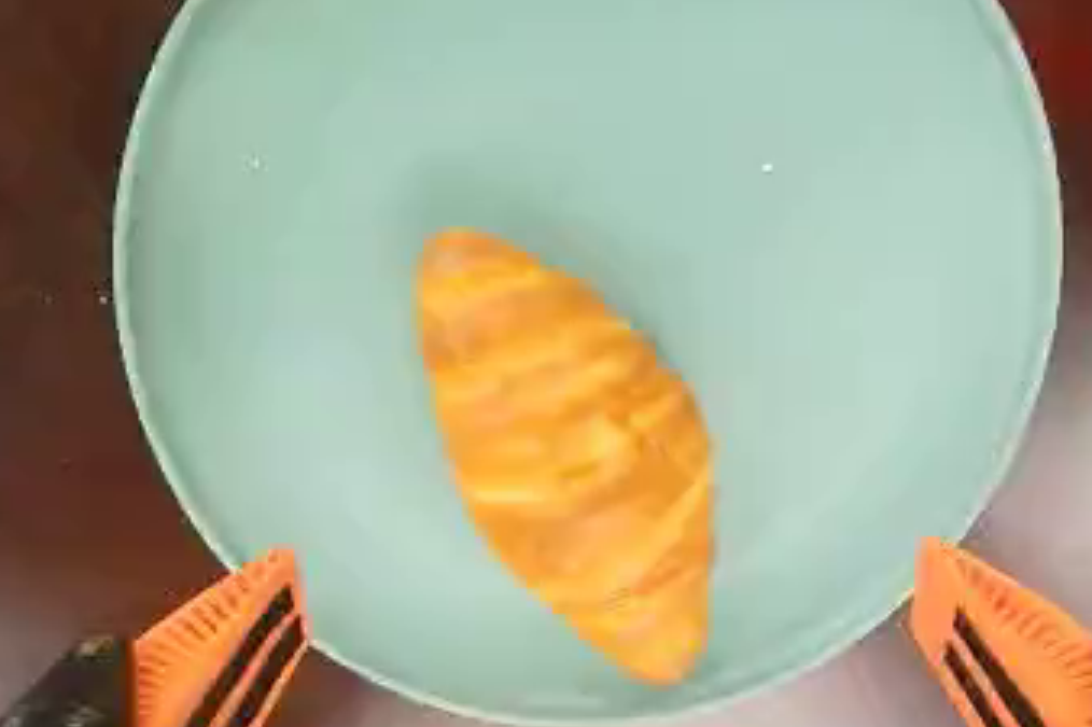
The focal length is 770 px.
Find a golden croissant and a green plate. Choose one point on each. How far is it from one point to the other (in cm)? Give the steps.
Golden croissant: pixel (573, 437), depth: about 19.2 cm
Green plate: pixel (618, 24), depth: about 19.9 cm
Offset across the image: about 10.7 cm
Depth offset = 19.9 - 19.2 = 0.7 cm
Straight-line distance = sqrt(offset across the image^2 + depth offset^2) = sqrt(10.7^2 + 0.7^2) = 10.7 cm
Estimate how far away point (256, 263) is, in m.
0.202
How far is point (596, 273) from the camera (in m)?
0.213
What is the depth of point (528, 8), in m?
0.195
